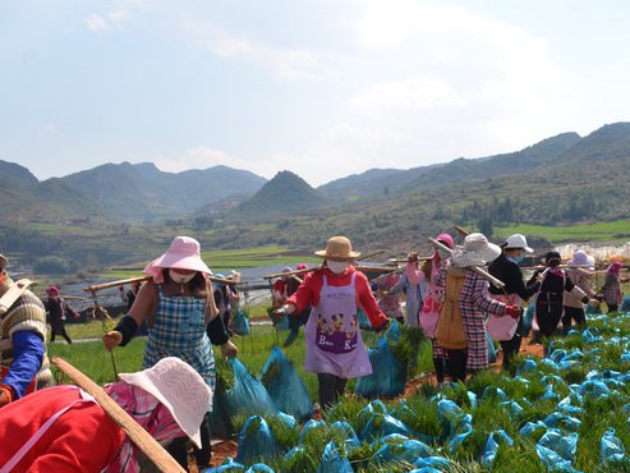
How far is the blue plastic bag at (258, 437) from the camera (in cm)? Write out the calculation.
Edge pixels: (254, 415), (254, 463)
Actual size ~ 29.5 cm
Size in pixels = 463 - 415 = 48 px
Focal length ~ 590 px
Distance from the camera = focal length * actual size / size in pixels = 590 * 29.5 / 48 = 362.6 cm
